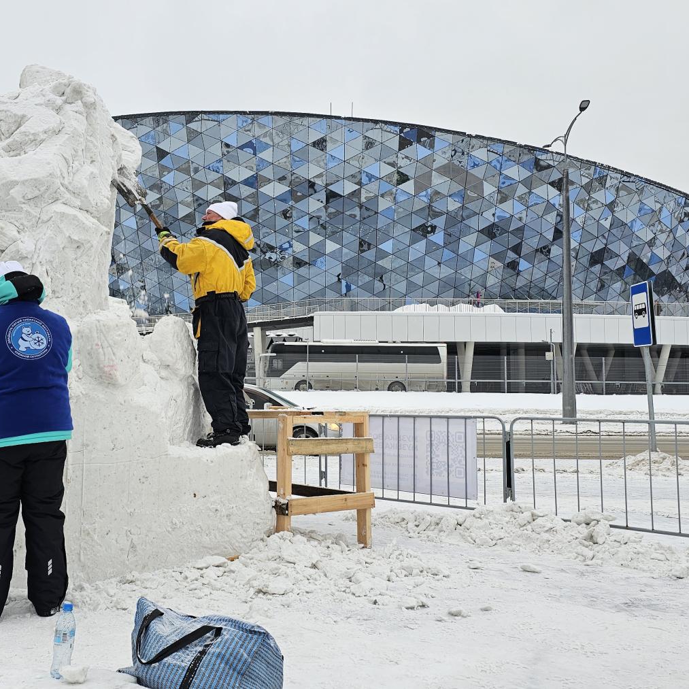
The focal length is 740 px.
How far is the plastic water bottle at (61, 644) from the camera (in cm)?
331.1
